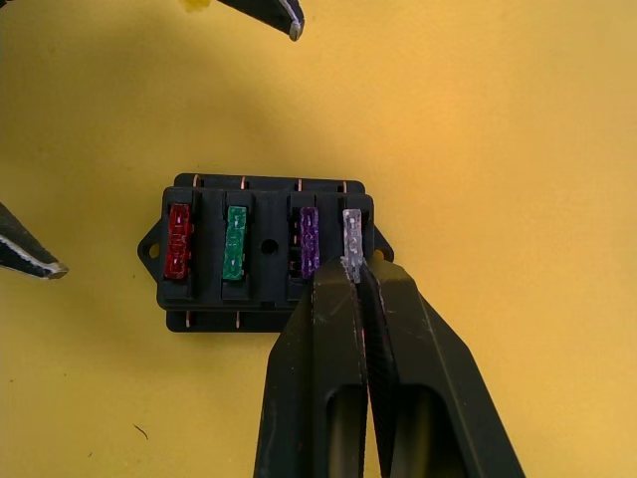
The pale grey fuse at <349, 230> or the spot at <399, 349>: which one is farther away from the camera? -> the pale grey fuse at <349, 230>
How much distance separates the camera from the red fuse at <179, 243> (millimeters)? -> about 116 millimeters
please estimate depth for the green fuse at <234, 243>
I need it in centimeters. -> about 11.8 centimeters
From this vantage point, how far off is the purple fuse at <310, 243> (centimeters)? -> about 12.0 centimeters
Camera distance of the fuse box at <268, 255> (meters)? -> about 0.124 meters
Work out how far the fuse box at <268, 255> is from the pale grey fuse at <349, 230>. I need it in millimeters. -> about 29 millimeters
